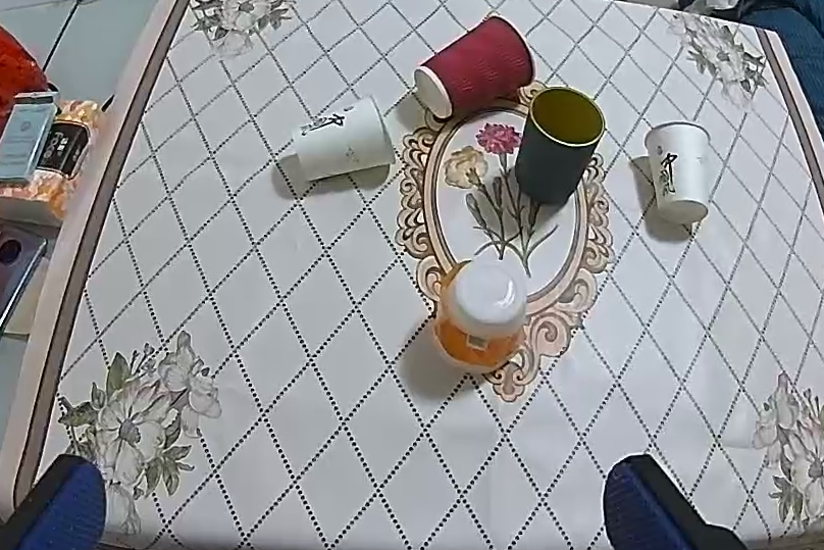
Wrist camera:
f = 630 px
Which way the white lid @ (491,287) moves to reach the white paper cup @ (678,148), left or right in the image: right.
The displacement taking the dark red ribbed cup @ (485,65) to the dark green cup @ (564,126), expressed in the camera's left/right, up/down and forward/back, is 6.3 centimeters to the right, 7.7 centimeters down and 5.8 centimeters back.
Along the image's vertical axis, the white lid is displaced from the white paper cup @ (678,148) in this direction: down.
